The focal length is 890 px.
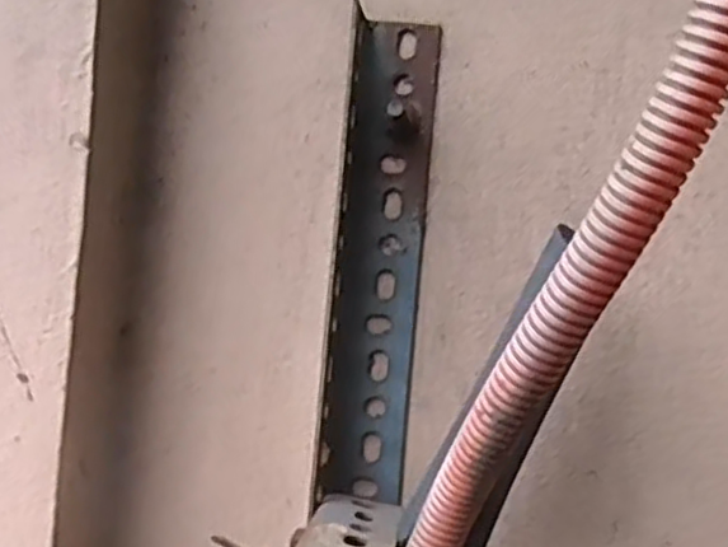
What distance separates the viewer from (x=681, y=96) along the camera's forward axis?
0.24 metres

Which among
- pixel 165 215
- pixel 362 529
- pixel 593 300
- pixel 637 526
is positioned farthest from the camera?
pixel 165 215

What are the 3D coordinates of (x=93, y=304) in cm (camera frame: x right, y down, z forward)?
(-12.1, 1.4, 40.0)

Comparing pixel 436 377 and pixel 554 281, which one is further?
pixel 436 377

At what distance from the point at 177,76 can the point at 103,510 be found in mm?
214

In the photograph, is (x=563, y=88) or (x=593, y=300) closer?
(x=593, y=300)

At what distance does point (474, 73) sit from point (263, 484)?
0.22 m

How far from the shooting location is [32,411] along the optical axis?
381 mm

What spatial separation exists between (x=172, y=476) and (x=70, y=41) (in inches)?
8.21

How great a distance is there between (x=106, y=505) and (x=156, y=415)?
0.159ft

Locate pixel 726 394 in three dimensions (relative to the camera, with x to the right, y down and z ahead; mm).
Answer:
(161, 54, 393)

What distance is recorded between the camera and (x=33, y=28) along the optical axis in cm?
38.6

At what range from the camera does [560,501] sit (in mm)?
402

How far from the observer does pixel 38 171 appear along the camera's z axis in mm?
385

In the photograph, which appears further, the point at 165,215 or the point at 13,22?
the point at 165,215

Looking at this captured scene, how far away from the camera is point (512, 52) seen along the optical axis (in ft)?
1.35

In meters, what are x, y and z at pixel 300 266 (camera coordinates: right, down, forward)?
(-0.030, -0.003, 0.425)

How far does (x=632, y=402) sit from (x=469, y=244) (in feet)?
0.34

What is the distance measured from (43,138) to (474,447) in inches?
8.90

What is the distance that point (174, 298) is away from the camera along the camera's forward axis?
17.08 inches

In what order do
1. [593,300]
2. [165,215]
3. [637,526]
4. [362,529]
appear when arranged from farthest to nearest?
[165,215] → [637,526] → [362,529] → [593,300]

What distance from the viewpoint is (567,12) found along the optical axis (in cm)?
40.9

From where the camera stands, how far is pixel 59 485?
383 mm
